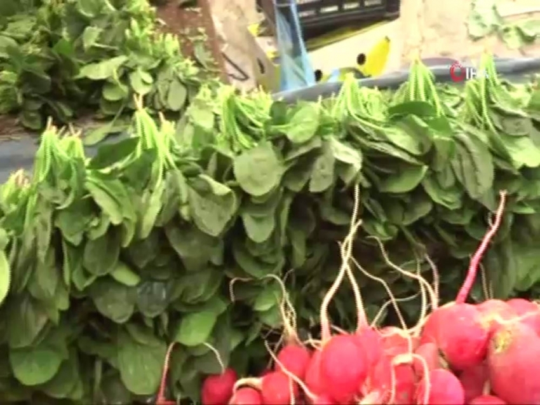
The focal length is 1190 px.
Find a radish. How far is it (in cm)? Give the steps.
Location: (344, 343)
Opposite edges: (340, 402), (357, 185)
Size in the image = √((357 − 340)² + (402 − 185)²) = 218 px
Physical size ≈ 15.4 cm
Depth = focal length × physical size ÷ size in the image = 1190 × 15.4 ÷ 218 = 84.1 cm
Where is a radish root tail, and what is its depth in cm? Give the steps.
Location: (342, 269)
Opposite edges: (323, 343), (358, 185)
Size in the image = √((358 − 323)² + (343 − 185)²) = 162 px
Physical size ≈ 12.1 cm
Depth = focal length × physical size ÷ size in the image = 1190 × 12.1 ÷ 162 = 88.9 cm
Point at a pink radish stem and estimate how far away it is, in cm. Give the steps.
Location: (481, 252)
Opposite edges: (458, 303), (505, 191)
Size in the image = √((505 − 458)² + (303 − 191)²) = 121 px
Physical size ≈ 9.5 cm
Depth = focal length × physical size ÷ size in the image = 1190 × 9.5 ÷ 121 = 93.4 cm
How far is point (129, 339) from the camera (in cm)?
91.1
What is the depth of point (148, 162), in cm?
91.8
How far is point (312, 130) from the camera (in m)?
0.93
